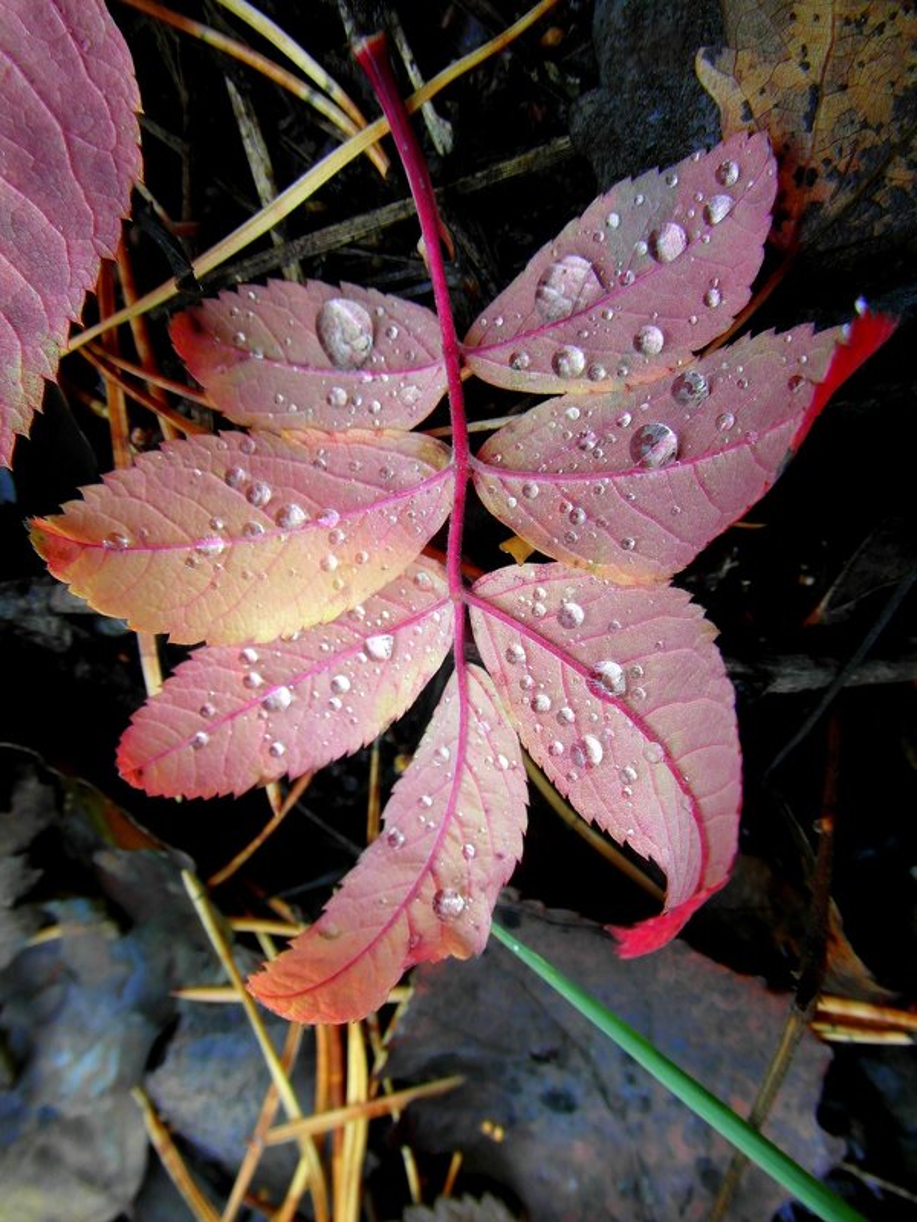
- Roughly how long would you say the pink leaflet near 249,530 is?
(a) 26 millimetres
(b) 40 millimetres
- b
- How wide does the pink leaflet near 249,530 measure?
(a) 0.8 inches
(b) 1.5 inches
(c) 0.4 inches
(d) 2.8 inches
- a
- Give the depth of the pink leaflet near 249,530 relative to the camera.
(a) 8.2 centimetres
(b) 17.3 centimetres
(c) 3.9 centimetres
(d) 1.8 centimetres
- a
